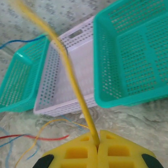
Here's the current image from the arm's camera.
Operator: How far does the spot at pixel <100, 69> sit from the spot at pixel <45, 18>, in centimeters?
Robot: 44.3 cm
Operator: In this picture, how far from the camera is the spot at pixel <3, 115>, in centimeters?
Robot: 74.4 cm
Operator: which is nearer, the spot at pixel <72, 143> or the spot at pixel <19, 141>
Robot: the spot at pixel <72, 143>
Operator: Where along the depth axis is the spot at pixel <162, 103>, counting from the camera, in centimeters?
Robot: 31.7 cm
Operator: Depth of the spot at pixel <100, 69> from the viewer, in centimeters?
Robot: 35.6 cm
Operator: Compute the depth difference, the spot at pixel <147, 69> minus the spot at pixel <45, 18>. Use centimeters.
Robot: -26.6 cm
